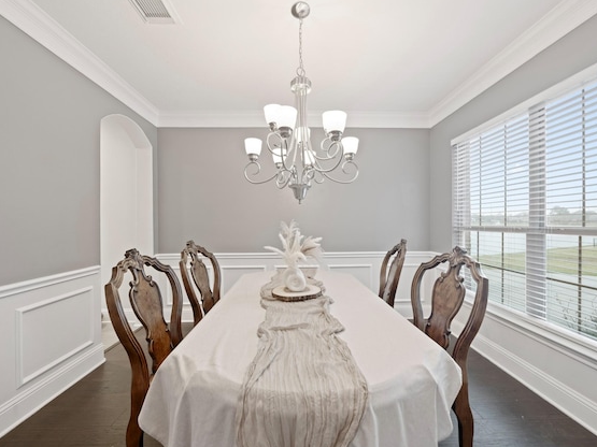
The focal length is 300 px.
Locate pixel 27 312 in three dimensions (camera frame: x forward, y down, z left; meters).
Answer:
(1.98, 0.58, 1.76)

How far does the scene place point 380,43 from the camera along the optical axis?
226cm

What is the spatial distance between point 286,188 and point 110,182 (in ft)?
7.17

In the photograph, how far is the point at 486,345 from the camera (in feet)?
8.91

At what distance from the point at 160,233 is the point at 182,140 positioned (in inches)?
47.1

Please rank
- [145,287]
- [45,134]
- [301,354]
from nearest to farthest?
[301,354], [145,287], [45,134]

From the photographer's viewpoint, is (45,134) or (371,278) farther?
(371,278)

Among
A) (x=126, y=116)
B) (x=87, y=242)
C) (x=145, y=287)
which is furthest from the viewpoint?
(x=126, y=116)

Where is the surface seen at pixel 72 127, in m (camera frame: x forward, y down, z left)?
(2.39, -0.76, 1.78)

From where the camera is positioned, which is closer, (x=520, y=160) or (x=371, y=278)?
(x=520, y=160)

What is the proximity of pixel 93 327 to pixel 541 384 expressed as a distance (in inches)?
139

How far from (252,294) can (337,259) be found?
6.31 feet

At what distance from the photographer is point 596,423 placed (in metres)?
1.75

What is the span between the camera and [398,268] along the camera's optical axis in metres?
2.24

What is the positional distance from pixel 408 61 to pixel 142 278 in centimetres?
256

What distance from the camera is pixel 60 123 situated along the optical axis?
7.45 ft

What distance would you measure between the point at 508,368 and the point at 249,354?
237 cm

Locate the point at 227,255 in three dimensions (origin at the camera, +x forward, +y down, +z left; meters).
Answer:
(3.81, 0.40, 0.89)

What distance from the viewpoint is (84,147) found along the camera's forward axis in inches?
99.3

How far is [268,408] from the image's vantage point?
0.91m

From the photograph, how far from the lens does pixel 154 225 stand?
3710mm

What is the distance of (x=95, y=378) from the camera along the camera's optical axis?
8.00 ft
